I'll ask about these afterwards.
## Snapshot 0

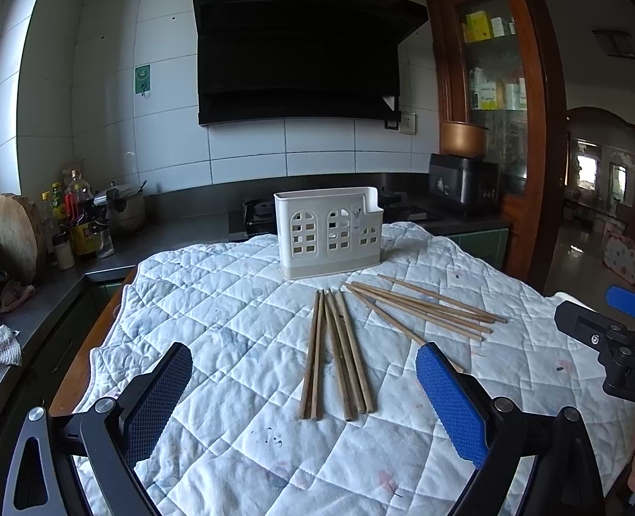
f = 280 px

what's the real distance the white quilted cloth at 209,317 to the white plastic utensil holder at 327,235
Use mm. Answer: about 237 mm
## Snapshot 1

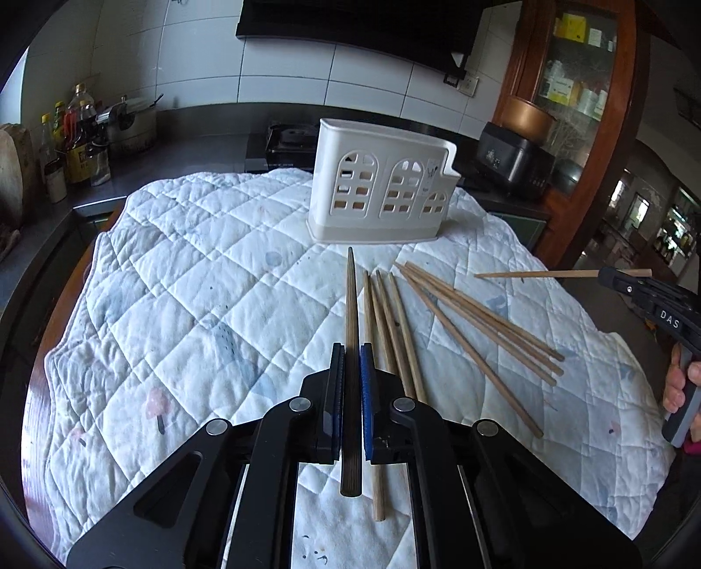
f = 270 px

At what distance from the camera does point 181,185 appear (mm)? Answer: about 395 mm
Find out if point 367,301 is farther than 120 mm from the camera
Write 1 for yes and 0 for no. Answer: 1
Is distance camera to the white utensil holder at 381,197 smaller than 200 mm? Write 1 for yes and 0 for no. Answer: 0
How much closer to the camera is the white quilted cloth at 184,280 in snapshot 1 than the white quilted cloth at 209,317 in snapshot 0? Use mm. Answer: 143 mm
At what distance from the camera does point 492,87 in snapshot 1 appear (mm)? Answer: about 943 mm
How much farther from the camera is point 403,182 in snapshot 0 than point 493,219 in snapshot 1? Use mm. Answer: 846 mm
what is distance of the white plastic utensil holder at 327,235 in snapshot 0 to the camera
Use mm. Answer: about 484 mm
